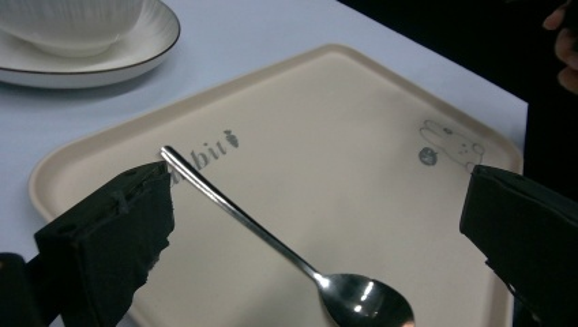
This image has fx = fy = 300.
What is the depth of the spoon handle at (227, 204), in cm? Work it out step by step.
Actual size ≈ 13.4 cm
Endpoints: (161, 148), (316, 280)
Apparent size = √((316 − 161)² + (280 − 148)²) = 204 px
Depth = focal length × actual size ÷ apparent size = 300 × 13.4 ÷ 204 = 19.7 cm
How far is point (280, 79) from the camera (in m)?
0.315
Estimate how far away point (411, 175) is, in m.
0.266
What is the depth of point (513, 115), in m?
0.432
